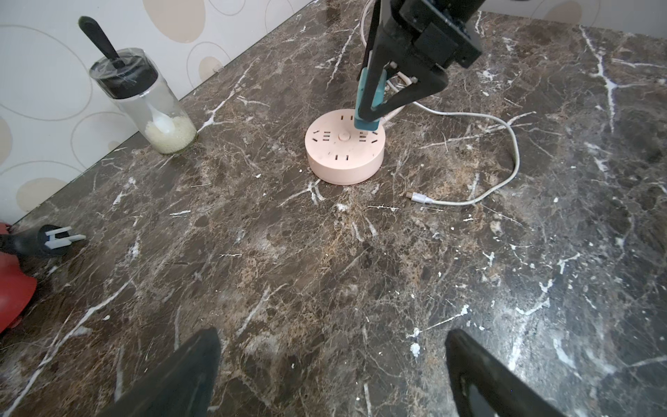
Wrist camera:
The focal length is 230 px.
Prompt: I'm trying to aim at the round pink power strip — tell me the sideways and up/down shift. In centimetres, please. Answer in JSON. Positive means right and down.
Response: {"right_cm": 1.6, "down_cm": -1.9}

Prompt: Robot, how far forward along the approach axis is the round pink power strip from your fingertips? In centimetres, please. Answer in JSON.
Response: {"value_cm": 21.6}

